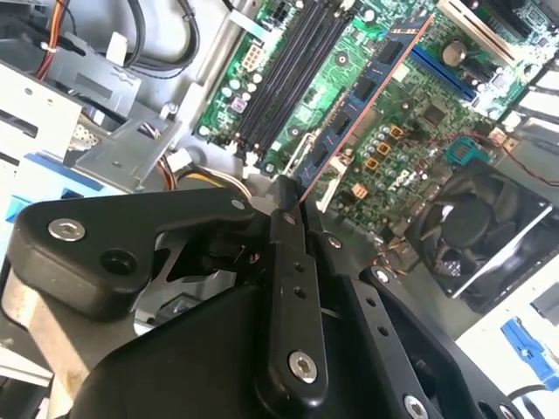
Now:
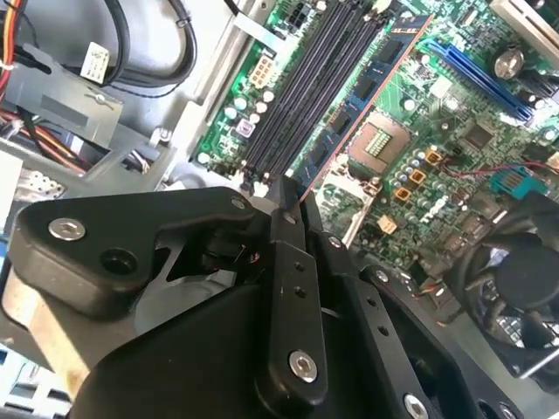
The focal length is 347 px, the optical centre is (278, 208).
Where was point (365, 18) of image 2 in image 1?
[335, 15]
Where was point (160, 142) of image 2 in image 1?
[168, 115]
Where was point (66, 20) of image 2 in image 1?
[93, 14]
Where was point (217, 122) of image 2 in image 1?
[216, 100]
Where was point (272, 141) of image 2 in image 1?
[261, 117]
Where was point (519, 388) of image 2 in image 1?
[455, 310]
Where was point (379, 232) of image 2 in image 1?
[353, 198]
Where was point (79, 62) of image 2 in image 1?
[104, 48]
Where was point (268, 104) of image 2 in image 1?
[257, 84]
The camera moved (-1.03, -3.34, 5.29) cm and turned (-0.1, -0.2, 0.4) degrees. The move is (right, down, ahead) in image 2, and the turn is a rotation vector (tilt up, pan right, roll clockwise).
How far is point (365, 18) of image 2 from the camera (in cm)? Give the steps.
In image 1: (335, 15)
Lens distortion: small
Corrected for the turn = (335, 15) rotated by (0.1, 0.2, -0.4) degrees = (335, 14)
Disparity in x = 335 − 365 = -30 px
Pixels from centre = 335 − 278 = 57 px
Depth = (focal length × move right − pixels from centre × move ahead) / disparity = (347 × (-1.03) − 57 × 5.29) / (-30) = (-357.41 − 301.53) / (-30) = -658.94 / (-30) = 22.0 cm
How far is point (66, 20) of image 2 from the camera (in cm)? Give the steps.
In image 1: (93, 14)
Lens distortion: small
Corrected for the turn = (93, 14) rotated by (0.1, 0.2, -0.4) degrees = (93, 15)
Disparity in x = 93 − 66 = 27 px
Pixels from centre = 93 − 278 = -185 px
Depth = (focal length × move right − pixels from centre × move ahead) / disparity = (347 × (-1.03) − (-185) × 5.29) / 27 = (-357.41 − (-978.65)) / 27 = 621.24 / 27 = 23.0 cm
